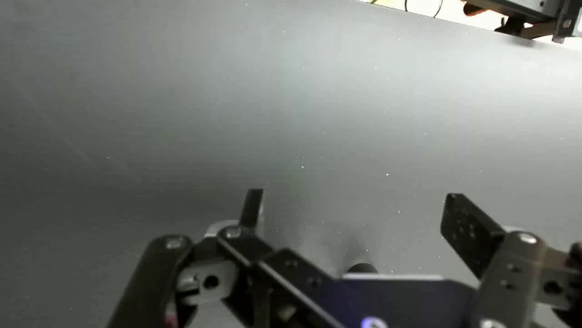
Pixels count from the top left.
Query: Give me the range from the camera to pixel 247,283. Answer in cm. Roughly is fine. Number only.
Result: 10
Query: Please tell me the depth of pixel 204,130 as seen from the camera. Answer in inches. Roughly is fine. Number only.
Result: 16
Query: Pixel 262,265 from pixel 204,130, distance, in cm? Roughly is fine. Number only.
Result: 34
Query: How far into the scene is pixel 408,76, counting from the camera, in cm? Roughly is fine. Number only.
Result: 44
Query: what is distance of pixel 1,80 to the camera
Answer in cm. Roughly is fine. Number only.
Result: 36
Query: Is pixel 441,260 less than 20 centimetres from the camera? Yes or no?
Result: No.
